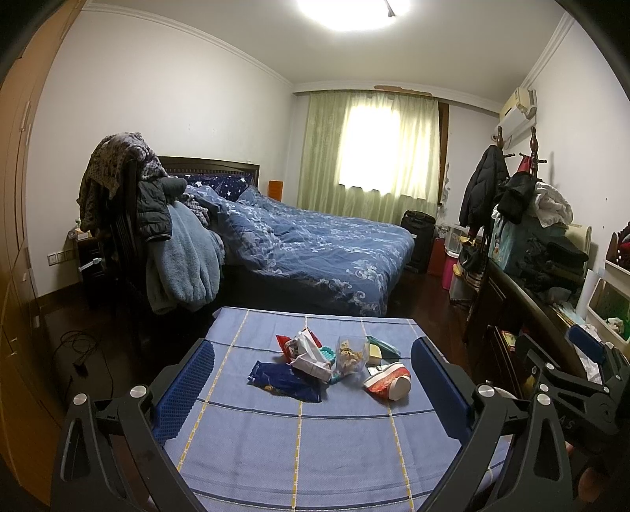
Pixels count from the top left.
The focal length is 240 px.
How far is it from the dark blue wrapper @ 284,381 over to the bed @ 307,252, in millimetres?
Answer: Around 656 millimetres.
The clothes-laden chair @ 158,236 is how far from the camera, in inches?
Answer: 23.6 inches.
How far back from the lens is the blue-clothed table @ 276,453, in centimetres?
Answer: Roughly 26.7 centimetres from the viewpoint.
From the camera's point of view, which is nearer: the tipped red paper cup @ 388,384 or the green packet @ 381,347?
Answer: The tipped red paper cup, it seems.
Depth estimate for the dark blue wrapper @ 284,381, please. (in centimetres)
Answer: It's about 39.3 centimetres away.
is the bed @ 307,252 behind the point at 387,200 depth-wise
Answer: no
